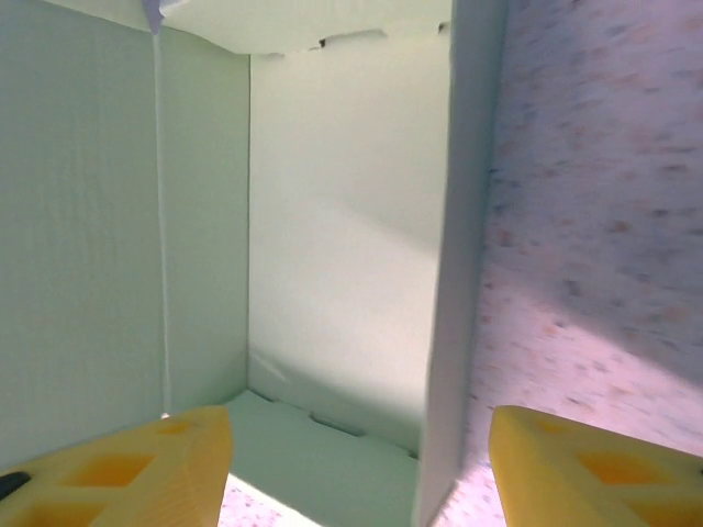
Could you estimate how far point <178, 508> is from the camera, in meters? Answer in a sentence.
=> It's about 0.069 metres away.
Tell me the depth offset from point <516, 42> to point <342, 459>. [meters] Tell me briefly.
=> Estimated 0.035 metres.
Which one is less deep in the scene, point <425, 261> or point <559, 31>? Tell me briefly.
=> point <559, 31>
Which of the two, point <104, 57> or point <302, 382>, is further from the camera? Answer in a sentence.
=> The farther one is point <302, 382>.
